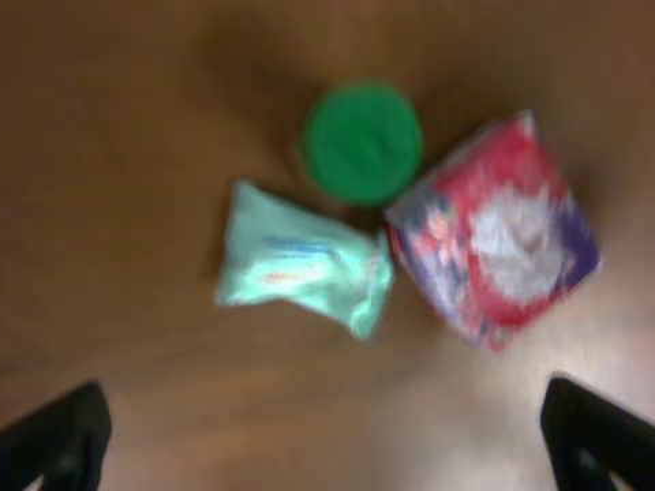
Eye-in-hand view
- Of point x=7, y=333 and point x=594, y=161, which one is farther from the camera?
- Point x=594, y=161.
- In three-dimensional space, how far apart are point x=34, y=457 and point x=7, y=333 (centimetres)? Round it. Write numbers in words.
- Twenty-nine centimetres.
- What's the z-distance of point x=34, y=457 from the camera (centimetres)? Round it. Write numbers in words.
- Seven centimetres.
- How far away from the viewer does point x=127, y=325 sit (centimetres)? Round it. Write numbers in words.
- Thirty-two centimetres.
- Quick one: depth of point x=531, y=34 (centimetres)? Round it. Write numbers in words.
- Thirty-four centimetres.
